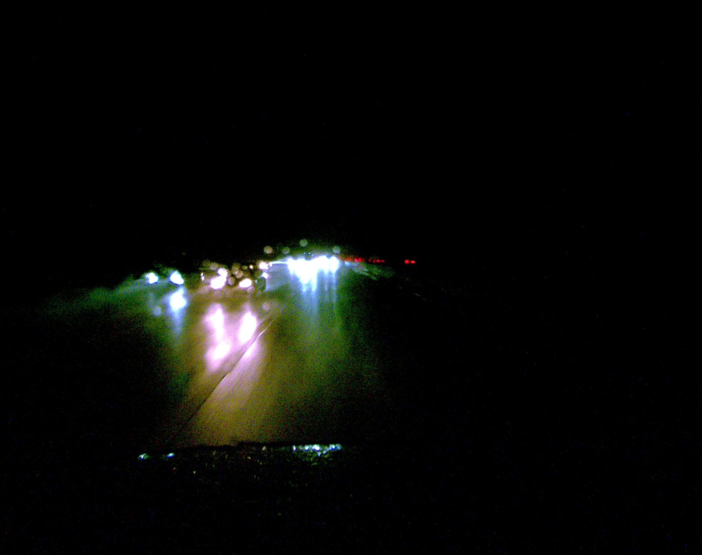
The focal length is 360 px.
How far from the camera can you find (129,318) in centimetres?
1050

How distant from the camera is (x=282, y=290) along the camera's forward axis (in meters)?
18.3

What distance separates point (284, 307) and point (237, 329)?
3707mm

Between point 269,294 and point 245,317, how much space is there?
6.40 metres

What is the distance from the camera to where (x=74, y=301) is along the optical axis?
1529 centimetres

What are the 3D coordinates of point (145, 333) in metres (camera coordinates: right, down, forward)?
(-4.97, 1.33, 8.29)

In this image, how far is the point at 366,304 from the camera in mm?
12261

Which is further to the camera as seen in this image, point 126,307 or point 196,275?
point 196,275

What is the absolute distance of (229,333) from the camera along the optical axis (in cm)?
806

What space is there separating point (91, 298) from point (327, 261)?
57.0 metres

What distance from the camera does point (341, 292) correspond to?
16.6 metres

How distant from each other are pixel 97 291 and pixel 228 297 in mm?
12758

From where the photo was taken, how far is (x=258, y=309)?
11.8 metres

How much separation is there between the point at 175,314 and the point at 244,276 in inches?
143

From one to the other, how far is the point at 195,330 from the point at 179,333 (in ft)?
1.31

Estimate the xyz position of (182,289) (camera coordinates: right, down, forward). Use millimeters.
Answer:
(-9968, 698, 20387)

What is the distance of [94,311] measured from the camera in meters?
12.0

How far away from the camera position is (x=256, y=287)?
14.7 meters

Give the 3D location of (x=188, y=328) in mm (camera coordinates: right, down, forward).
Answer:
(-4095, 1263, 8709)

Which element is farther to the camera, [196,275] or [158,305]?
[196,275]
